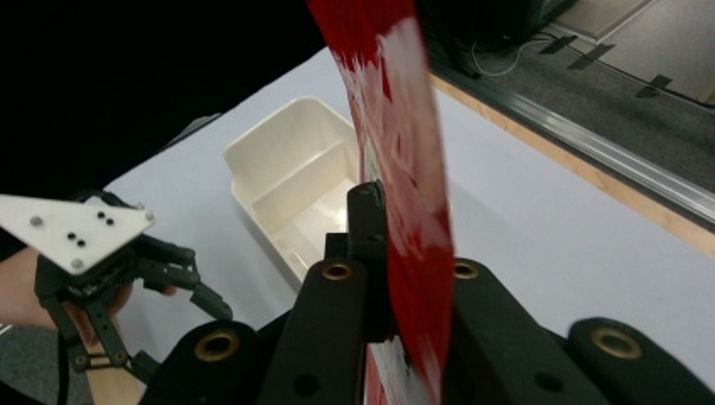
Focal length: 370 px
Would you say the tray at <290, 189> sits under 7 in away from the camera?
No.
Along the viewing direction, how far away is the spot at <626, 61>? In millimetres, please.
Roughly 1376 mm.
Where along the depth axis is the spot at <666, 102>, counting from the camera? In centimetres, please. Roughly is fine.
Roughly 124 cm.
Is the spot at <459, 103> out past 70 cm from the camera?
No.
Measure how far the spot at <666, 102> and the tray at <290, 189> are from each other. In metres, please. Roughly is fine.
Roughly 1.44 m.
